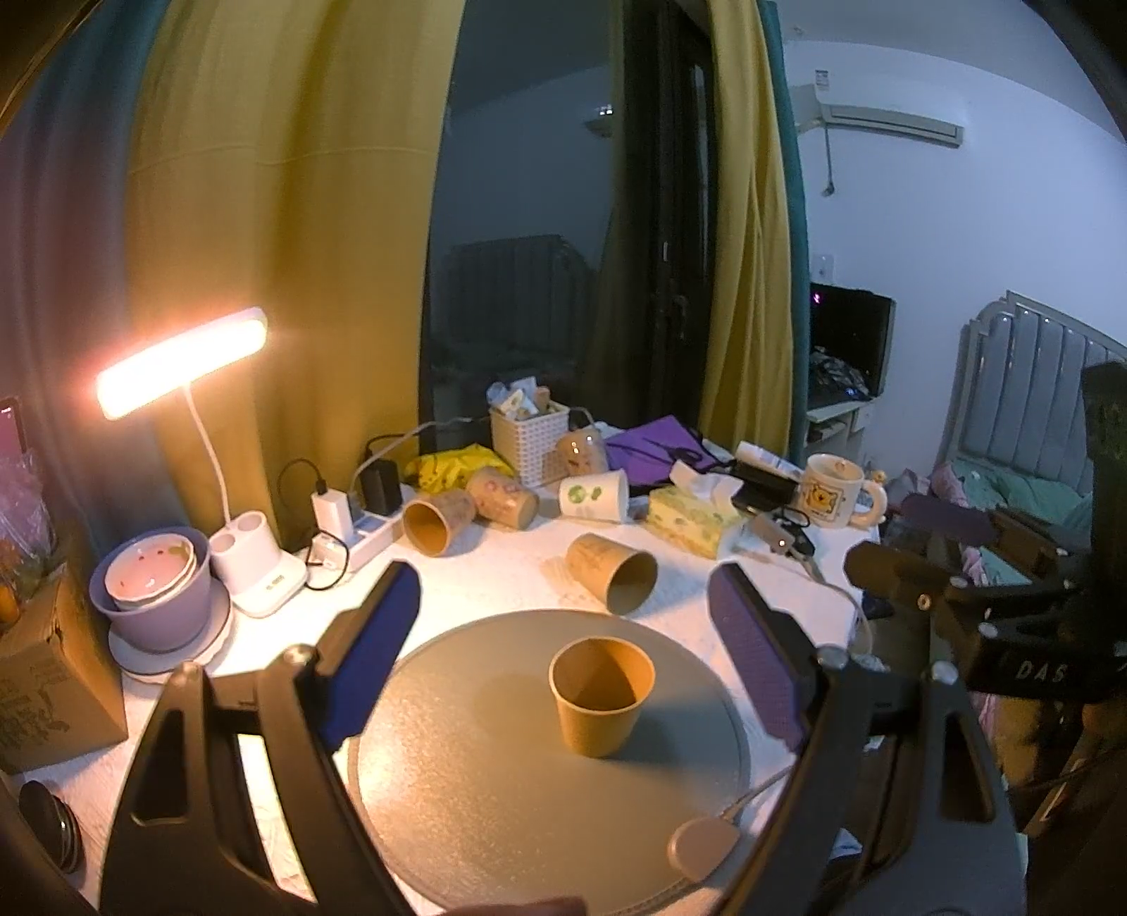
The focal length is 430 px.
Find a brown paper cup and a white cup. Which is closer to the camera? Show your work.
Brown paper cup: pixel (624, 586), depth ≈ 45.3 cm
White cup: pixel (600, 497), depth ≈ 55.7 cm
Depths: 45.3 < 55.7
Answer: brown paper cup
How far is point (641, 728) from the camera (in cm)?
29.2
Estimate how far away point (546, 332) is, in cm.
107.5
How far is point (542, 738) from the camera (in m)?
0.284
